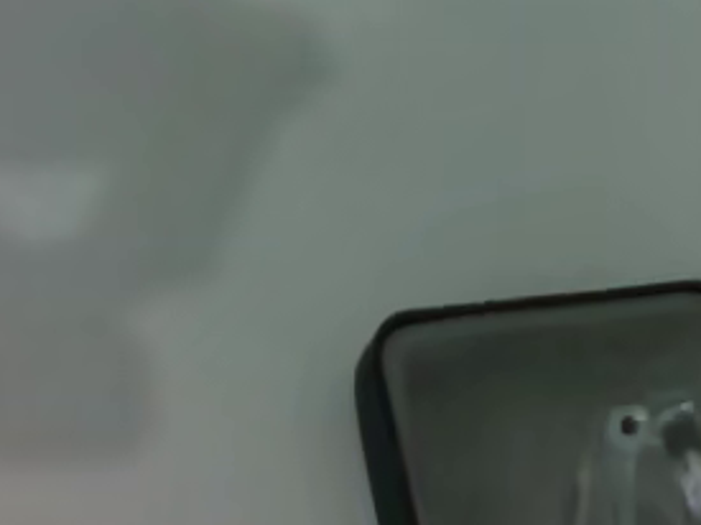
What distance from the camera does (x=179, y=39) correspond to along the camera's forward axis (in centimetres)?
26.0

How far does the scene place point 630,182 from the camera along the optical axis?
275mm

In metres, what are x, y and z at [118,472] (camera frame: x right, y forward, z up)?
(-0.033, 0.226, -0.030)

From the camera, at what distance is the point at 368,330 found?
247mm

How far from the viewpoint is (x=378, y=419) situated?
234 millimetres

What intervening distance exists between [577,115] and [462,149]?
0.082ft

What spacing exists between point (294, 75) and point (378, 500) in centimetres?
7.6

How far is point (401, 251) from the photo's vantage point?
10.04 inches

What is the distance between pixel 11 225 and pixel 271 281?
0.040m

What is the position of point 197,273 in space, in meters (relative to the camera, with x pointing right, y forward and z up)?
(-0.024, 0.243, -0.002)

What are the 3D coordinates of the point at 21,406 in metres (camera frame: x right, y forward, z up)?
(-0.047, 0.227, -0.021)

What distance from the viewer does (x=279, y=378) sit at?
0.786 feet

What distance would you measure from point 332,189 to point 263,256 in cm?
1.8

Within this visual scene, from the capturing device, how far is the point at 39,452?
0.737 ft

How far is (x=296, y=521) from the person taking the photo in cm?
23.1

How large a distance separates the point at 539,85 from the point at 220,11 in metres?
0.059

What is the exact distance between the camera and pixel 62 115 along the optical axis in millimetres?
248

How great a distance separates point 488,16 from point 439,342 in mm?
73
